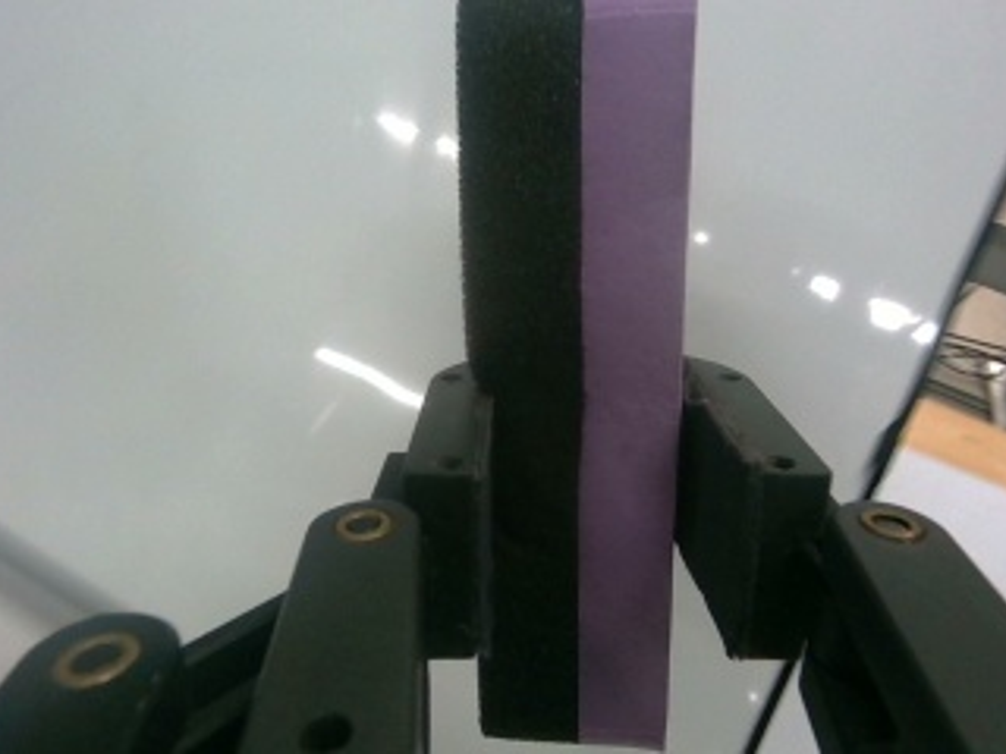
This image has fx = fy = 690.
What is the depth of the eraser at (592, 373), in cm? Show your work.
True span ≈ 2.8 cm
Endpoints: (473, 373), (680, 373)
Apparent span = 680 − 473 = 207 px
Distance = focal length × true span / apparent span = 690 × 2.8 / 207 = 9.3 cm
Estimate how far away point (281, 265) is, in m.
0.21
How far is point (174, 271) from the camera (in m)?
0.22
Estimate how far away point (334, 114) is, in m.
0.21
